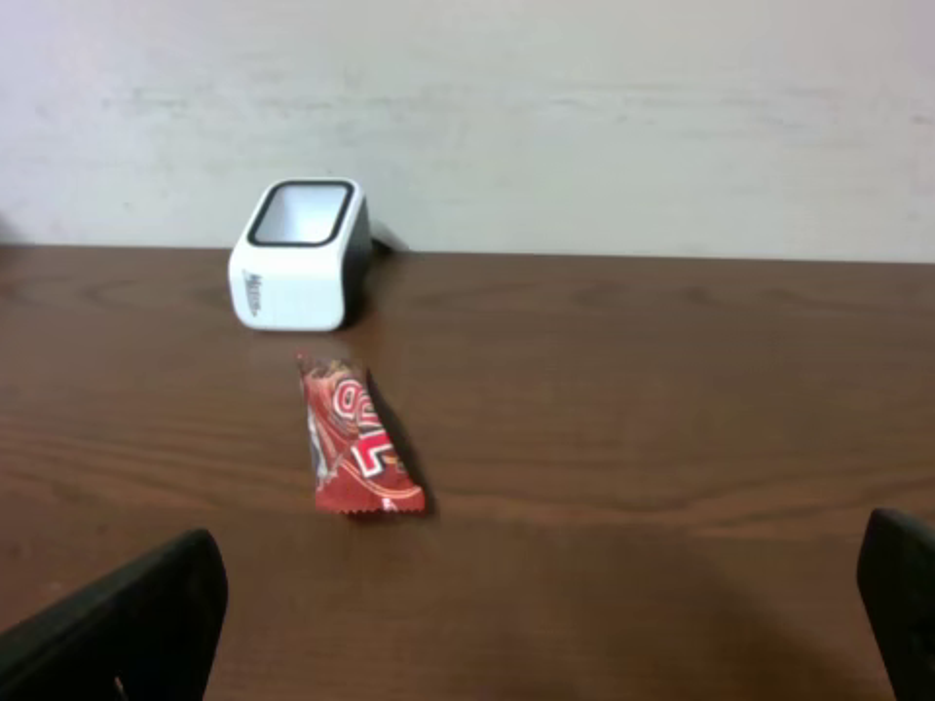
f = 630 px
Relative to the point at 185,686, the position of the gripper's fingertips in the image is higher.
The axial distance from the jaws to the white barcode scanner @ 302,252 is 37 cm.
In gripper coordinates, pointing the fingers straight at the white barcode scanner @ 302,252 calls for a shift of 17 cm to the left and 6 cm down.
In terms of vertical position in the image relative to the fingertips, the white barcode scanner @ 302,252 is further up.
